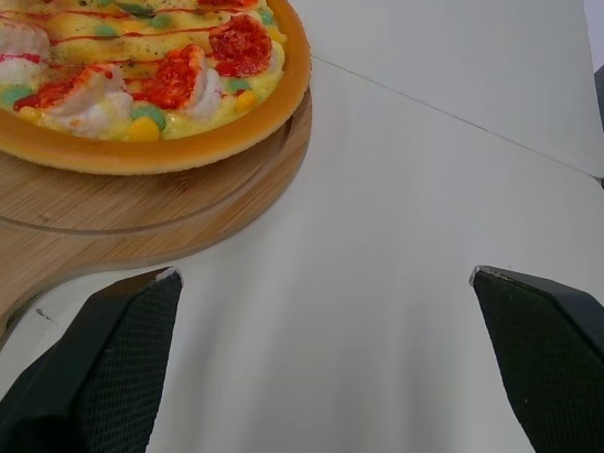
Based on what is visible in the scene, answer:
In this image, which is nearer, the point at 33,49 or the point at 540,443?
the point at 540,443

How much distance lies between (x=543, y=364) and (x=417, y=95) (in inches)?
8.61

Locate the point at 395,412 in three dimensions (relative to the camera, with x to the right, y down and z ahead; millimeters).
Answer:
(36, 72, 165)

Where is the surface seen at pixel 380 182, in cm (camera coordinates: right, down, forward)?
(4.0, -2.2, 22.2)

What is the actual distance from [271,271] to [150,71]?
0.309 feet

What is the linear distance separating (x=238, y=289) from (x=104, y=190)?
63 mm

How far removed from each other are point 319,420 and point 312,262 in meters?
0.06

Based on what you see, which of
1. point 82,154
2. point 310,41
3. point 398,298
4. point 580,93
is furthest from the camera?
point 580,93

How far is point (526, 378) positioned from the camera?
8.2 centimetres

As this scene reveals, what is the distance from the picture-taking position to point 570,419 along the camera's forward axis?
6.9 cm

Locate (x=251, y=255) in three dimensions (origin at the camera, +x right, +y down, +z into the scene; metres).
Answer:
(-0.021, 0.012, 0.179)

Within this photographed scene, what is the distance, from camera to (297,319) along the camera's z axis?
172 mm

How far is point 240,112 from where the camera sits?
0.591ft

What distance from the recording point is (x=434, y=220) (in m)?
0.22

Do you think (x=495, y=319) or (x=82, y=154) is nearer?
(x=495, y=319)

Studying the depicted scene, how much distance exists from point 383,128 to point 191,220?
0.12 metres

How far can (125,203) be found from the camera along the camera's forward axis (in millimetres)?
164

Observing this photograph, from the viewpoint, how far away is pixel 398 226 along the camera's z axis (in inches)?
8.31

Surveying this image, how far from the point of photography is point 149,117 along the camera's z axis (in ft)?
0.52

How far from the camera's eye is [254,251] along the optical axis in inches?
7.09

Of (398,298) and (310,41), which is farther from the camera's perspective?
(310,41)

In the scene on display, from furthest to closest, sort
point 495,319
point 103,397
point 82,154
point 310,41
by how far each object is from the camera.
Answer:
point 310,41 > point 82,154 > point 495,319 > point 103,397

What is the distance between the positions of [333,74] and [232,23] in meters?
0.08
